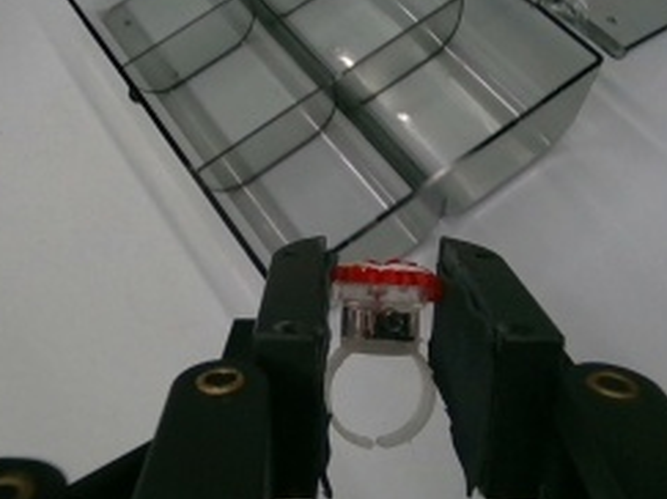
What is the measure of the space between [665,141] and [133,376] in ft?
0.686

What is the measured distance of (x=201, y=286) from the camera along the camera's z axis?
0.218 m

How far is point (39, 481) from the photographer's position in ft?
0.188

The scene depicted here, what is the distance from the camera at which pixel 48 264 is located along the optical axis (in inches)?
9.03

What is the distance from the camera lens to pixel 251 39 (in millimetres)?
255

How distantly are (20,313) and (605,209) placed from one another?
8.57 inches

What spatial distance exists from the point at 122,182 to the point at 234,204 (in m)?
0.050

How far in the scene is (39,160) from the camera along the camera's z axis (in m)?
0.248

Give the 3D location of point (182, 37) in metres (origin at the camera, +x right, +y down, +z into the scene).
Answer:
(-0.060, -0.085, 0.236)

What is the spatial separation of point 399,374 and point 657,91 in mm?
144

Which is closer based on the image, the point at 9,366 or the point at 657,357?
the point at 657,357

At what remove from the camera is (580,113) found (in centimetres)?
22.6

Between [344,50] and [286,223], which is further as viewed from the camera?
[344,50]

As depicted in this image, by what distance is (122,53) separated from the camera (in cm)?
26.3

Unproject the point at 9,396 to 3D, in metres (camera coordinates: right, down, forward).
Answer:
(-0.117, 0.053, 0.212)

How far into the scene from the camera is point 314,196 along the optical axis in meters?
0.225

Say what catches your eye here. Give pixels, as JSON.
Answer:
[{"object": "toy ring", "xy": [377, 335]}]

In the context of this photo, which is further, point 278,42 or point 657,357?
point 278,42
